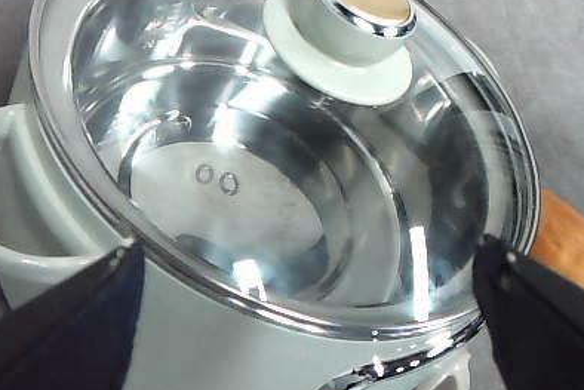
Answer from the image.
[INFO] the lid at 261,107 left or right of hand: Left.
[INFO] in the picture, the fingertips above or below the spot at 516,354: Above.
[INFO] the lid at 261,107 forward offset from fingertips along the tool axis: 26.1 cm.
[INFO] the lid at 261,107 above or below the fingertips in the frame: Above.
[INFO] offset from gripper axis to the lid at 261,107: Left 2.9 cm; down 5.8 cm.
